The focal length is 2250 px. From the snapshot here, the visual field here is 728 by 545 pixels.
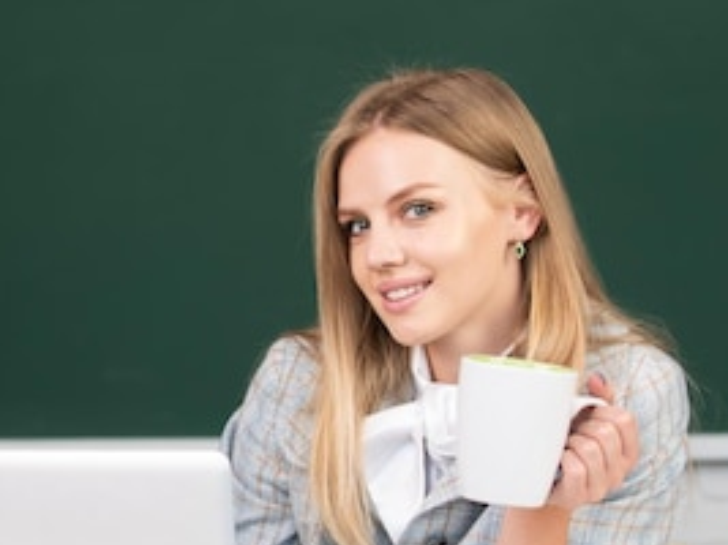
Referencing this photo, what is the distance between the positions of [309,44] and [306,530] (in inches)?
70.9

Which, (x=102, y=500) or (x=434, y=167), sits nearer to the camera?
(x=102, y=500)

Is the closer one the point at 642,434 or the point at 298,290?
the point at 642,434

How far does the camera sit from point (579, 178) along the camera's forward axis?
3.83m

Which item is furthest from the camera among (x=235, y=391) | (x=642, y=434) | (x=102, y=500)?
(x=235, y=391)

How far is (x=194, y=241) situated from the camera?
149 inches

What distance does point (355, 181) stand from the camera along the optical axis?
2.09 m

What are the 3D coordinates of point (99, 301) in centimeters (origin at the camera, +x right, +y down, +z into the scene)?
(-44, 5, 377)

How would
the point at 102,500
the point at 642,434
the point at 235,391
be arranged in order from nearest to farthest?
the point at 102,500
the point at 642,434
the point at 235,391

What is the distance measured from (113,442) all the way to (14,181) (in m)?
0.47

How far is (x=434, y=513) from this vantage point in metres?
2.06

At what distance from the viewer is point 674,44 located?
12.7ft

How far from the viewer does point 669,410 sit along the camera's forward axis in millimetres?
2065

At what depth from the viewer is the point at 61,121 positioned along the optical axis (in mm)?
3795

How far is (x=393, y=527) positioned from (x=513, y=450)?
20.3 inches

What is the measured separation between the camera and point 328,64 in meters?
3.82

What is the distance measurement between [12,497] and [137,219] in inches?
86.5

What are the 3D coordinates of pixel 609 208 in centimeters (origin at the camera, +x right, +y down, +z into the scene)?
(41, -11, 383)

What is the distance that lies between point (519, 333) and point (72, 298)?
67.0 inches

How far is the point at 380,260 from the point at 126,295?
179 centimetres

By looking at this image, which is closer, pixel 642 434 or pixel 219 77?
pixel 642 434

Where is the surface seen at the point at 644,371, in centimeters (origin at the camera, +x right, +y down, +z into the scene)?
(26, 9, 208)

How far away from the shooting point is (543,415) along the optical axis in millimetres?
1548
